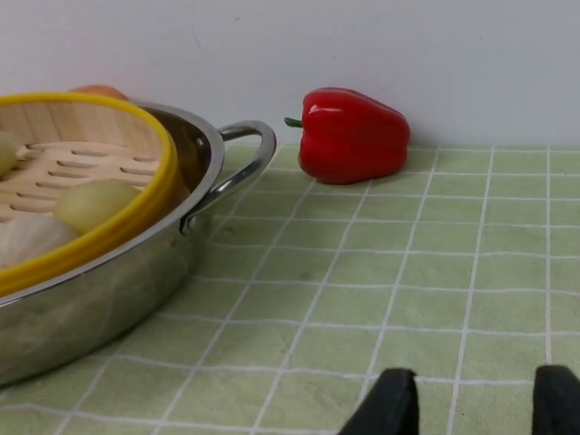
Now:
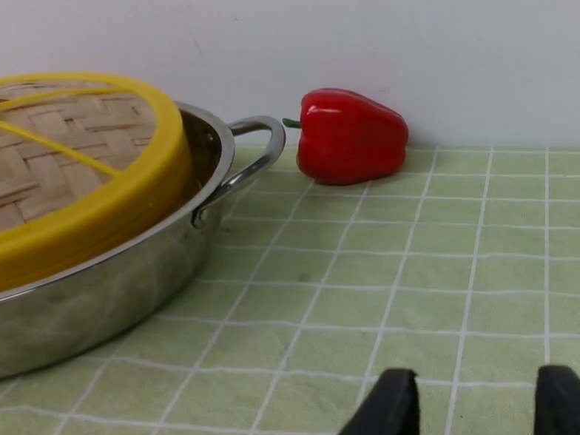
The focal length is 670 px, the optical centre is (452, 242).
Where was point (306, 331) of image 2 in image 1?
[308, 329]
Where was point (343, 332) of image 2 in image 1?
[345, 330]
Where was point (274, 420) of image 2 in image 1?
[277, 418]
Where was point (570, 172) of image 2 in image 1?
[571, 170]
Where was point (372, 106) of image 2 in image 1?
[373, 106]
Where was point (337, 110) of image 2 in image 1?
[339, 109]
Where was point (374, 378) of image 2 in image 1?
[375, 376]
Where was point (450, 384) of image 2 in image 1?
[451, 382]
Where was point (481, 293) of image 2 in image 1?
[483, 291]
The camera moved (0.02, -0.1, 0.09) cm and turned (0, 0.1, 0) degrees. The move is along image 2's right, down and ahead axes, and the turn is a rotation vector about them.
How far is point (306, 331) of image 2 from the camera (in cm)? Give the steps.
In image 1: (308, 329)
Lens distortion: small
Without the rotation = (308, 329) rotated by (0, -0.1, 0) degrees = (307, 329)
Shift in y = 329 - 331 = -2 px, too small to triangulate
Estimated depth ≈ 38.7 cm
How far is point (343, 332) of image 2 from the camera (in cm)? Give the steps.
In image 1: (345, 330)
Lens distortion: small
Without the rotation = (345, 330) rotated by (0, -0.1, 0) degrees = (344, 330)
Shift in y = 330 - 332 = -2 px, too small to triangulate
Estimated depth ≈ 38.4 cm
